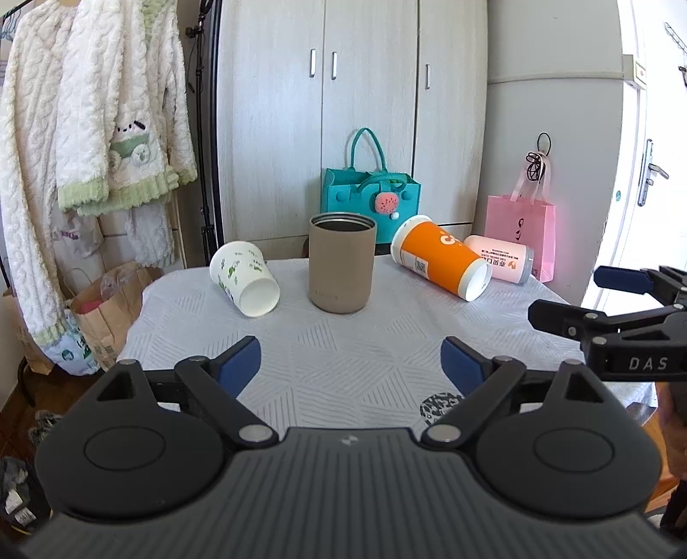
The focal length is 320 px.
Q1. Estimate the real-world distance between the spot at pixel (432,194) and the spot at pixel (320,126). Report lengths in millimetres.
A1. 520

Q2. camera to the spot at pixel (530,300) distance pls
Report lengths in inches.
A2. 16.6

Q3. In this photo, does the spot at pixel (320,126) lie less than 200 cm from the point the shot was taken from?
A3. Yes.

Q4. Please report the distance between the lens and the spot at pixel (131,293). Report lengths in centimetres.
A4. 85.6

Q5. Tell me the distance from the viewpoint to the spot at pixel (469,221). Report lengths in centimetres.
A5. 135.0

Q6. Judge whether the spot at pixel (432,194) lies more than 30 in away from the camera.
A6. Yes.

